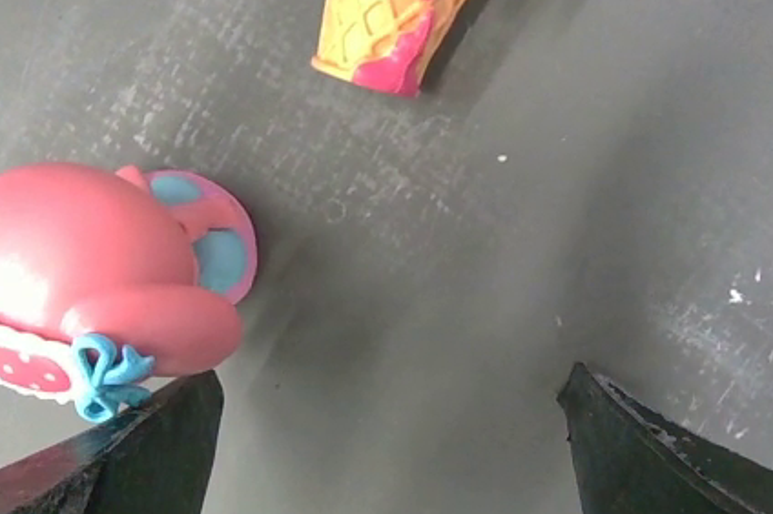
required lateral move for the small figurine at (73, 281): left
